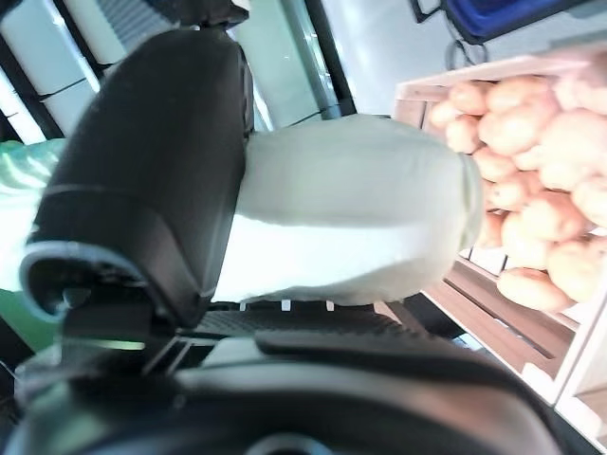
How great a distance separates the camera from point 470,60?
0.57 meters

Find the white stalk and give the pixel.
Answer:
(351,223)

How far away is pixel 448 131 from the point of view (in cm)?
55.6

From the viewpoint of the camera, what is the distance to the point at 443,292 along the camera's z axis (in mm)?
539
